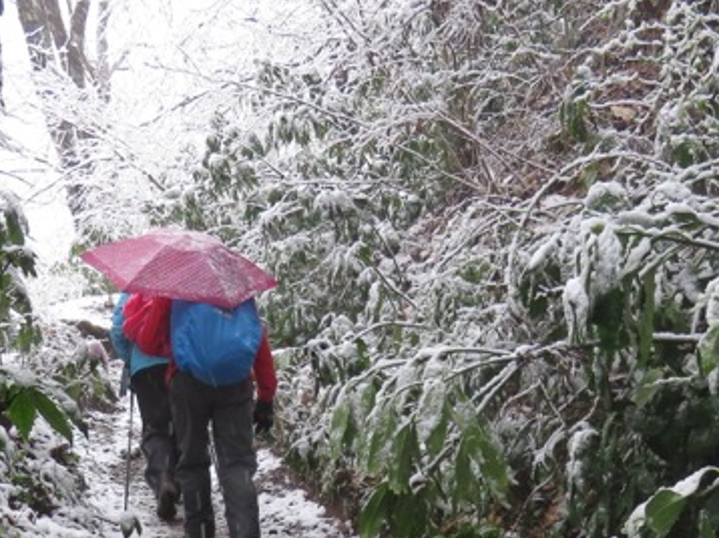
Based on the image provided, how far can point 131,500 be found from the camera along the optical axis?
709cm

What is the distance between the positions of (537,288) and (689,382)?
76cm

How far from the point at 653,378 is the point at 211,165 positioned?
5.34m

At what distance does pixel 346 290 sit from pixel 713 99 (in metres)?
3.59

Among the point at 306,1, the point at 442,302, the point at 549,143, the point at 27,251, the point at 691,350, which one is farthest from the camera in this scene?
the point at 306,1

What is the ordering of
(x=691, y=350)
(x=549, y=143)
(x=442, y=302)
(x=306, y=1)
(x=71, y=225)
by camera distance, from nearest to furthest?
(x=691, y=350), (x=442, y=302), (x=549, y=143), (x=306, y=1), (x=71, y=225)

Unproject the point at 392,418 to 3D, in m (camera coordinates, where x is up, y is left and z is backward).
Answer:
(-0.50, -0.11, -2.76)

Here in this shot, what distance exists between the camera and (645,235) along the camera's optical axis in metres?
2.27

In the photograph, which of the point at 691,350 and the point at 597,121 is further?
the point at 597,121

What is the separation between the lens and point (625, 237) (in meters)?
2.42

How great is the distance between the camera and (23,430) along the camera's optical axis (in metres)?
2.20

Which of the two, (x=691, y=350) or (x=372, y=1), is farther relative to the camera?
(x=372, y=1)

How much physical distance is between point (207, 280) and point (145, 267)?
1.30 ft

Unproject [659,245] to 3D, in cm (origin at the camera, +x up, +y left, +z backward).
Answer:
(6, -84, -233)

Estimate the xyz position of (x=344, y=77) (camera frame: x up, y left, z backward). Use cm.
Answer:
(154, 9, -730)

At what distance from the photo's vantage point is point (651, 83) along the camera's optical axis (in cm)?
450

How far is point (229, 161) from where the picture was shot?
7.47 metres

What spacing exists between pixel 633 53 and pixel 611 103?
3.83ft

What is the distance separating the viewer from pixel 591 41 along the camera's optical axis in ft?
18.9

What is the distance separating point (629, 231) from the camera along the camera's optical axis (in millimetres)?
2255

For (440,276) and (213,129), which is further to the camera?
(213,129)

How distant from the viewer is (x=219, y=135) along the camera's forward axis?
24.5 feet

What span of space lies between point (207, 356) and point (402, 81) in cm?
243
